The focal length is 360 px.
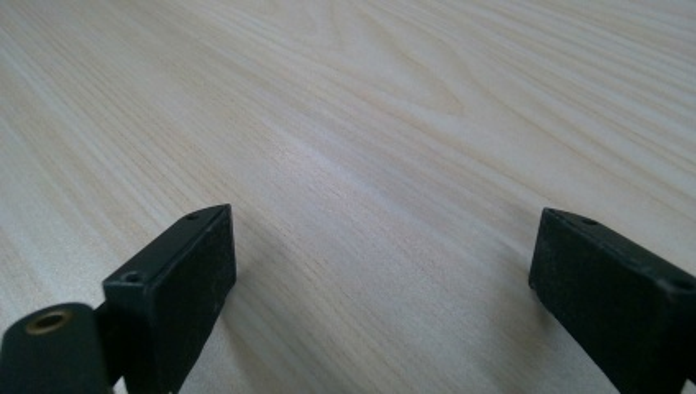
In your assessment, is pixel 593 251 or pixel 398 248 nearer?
pixel 593 251

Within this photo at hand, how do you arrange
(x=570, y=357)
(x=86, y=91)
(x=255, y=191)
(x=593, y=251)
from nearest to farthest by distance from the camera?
(x=593, y=251)
(x=570, y=357)
(x=255, y=191)
(x=86, y=91)

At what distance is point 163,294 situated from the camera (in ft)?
0.19

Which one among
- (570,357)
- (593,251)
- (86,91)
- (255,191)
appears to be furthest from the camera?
(86,91)

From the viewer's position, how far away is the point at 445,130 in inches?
4.97

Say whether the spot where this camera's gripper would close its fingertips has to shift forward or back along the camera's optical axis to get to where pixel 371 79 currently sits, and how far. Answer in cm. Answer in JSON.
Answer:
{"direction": "forward", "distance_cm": 2.5}

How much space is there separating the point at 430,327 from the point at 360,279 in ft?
0.07

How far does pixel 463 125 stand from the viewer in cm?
12.7

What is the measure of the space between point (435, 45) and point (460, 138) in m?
0.05

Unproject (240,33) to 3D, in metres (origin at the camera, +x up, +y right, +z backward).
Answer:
(0.069, -0.045, -0.151)

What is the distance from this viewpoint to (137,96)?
134 mm

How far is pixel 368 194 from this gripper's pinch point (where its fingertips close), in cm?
0.8

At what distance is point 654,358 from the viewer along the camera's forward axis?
0.189 ft

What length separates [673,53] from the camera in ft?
0.47

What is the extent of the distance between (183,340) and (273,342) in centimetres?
3.3

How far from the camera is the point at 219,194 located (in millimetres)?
114

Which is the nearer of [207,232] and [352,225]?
[207,232]

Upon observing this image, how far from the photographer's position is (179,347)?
0.06 m

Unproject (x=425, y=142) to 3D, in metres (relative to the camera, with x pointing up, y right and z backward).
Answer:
(0.019, 0.027, -0.123)

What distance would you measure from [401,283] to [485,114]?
71 mm

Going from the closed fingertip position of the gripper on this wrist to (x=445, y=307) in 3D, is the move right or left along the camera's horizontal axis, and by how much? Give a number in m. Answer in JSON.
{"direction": "right", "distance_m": 0.018}

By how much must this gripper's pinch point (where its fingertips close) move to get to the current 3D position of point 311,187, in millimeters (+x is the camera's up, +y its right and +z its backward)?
(9, -20, -2)

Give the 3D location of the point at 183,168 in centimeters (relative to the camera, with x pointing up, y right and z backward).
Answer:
(0.9, -5.5, -11.8)

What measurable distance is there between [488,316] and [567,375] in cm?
2.2

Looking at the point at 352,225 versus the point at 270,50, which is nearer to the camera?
the point at 352,225

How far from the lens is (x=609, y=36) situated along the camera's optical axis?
0.15 meters

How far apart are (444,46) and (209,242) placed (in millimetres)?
123
